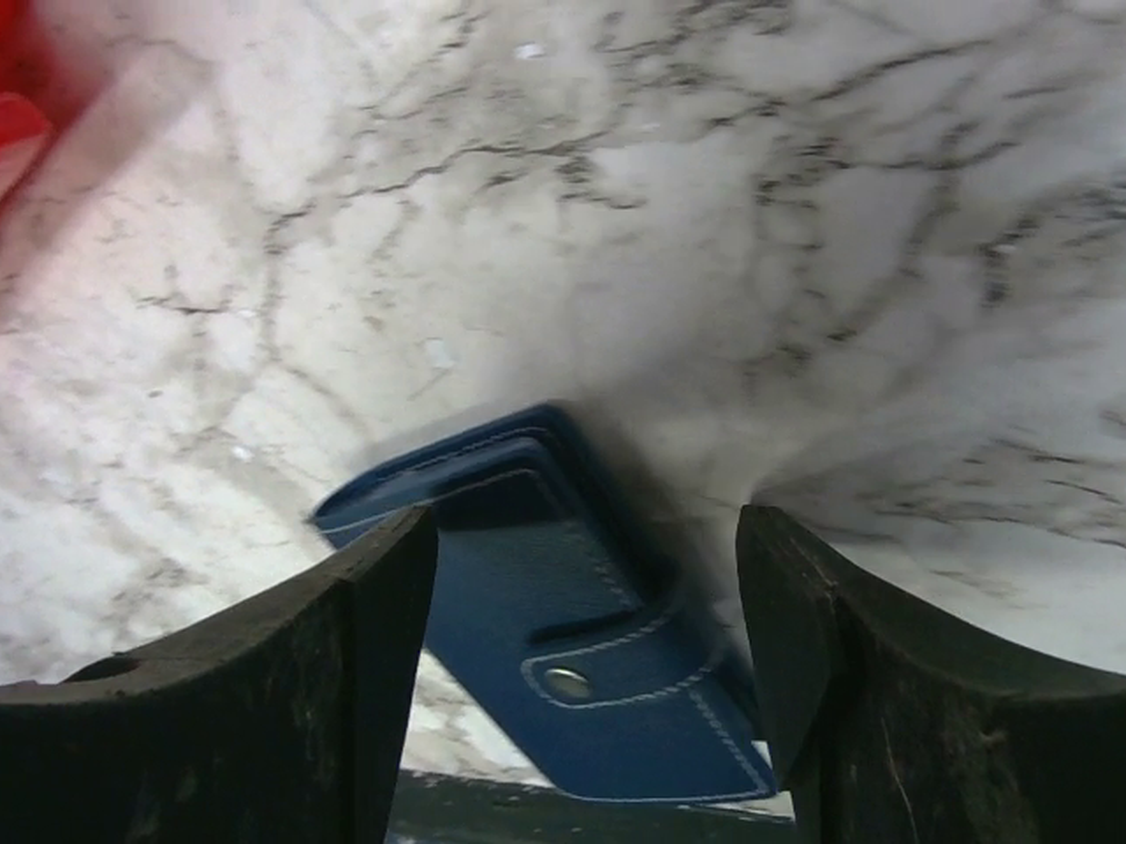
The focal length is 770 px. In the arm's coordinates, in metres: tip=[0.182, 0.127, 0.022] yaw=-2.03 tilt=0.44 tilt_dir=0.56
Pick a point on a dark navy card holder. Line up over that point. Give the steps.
Dark navy card holder: at (576, 616)
Going straight down, the gripper lands at: (588, 521)
Gap right in the image: about -0.002 m
Gap up in the image: about -0.025 m
Image right, in the arm's axes = (cos(yaw), sin(yaw)) = (cos(-2.03), sin(-2.03)) = (-0.443, -0.896)
Image up, in the arm's axes = (-sin(yaw), cos(yaw)) = (0.896, -0.443)
Move = gap right * image right + gap up * image up = -0.002 * (-0.443, -0.896) + (-0.025) * (0.896, -0.443) = (-0.022, 0.013) m
Goal = tip + move = (0.182, 0.127) + (-0.022, 0.013) = (0.160, 0.140) m
Distance to move = sqrt((-0.022)^2 + 0.013^2) = 0.026 m
Lined up to begin with (within 0.02 m)? 0.026 >= 0.02, so no
